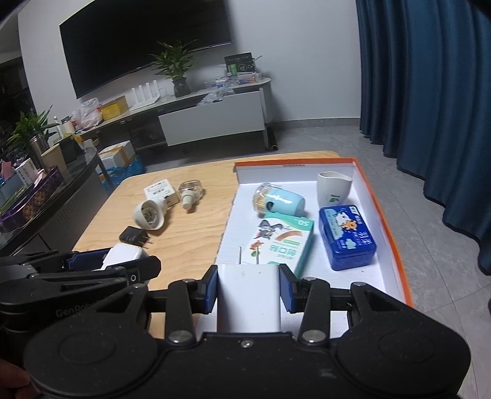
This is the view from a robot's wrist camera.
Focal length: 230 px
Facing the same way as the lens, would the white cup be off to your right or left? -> Right
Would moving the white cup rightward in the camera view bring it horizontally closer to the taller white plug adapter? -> No
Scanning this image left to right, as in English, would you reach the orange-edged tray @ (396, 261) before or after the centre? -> After
